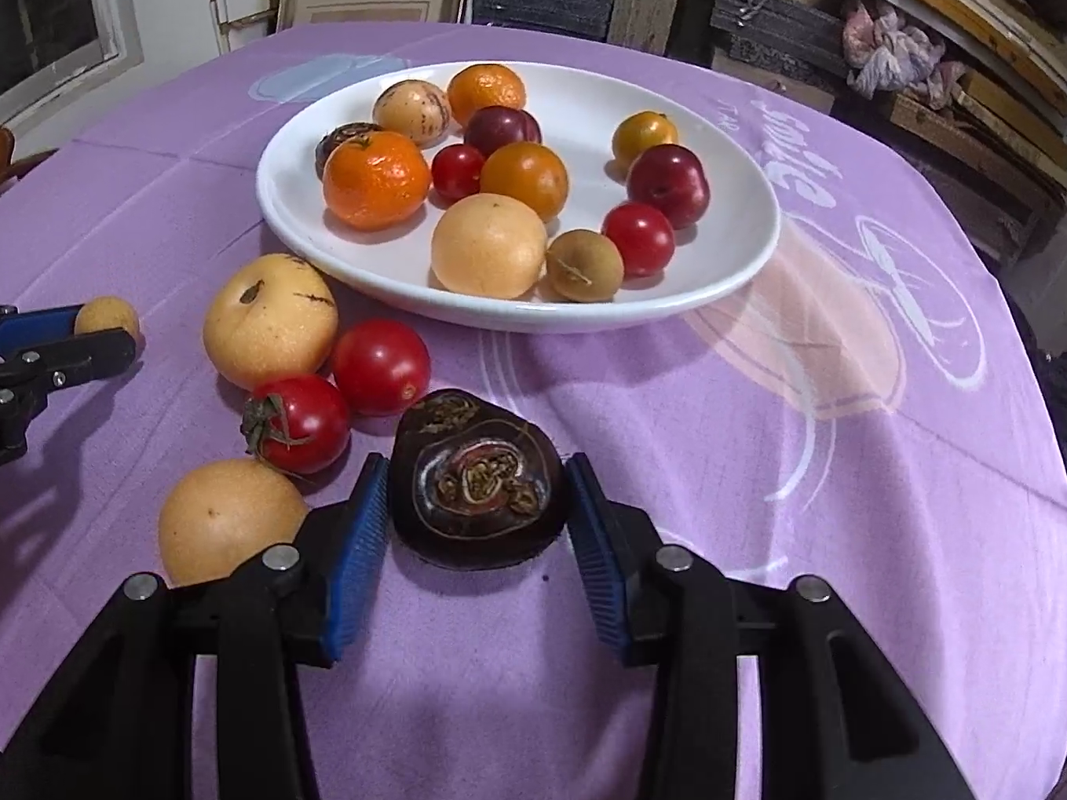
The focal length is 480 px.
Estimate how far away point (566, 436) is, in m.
0.147
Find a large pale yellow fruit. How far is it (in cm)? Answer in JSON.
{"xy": [268, 327], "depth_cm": 13.4}
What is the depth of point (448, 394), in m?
0.122
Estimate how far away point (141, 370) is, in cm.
16.1
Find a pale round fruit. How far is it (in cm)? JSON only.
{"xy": [225, 511], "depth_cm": 9.7}
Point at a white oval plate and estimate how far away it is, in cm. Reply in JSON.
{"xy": [579, 107], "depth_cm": 28.9}
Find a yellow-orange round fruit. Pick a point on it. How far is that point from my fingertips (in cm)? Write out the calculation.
Where the fingertips would meet: pixel (479, 480), depth ≈ 12.9 cm
Yellow-orange round fruit: pixel (521, 171), depth ≈ 18.2 cm
Ahead = object depth - fingertip depth = 18.2 - 12.9 = 5.3 cm
Right of the fingertips ≈ 1.7 cm
Down from the fingertips ≈ -10.6 cm
Straight-line distance = √(ahead² + right² + down²) = √(5.3² + 1.7² + (-10.6)²) = 12.0 cm
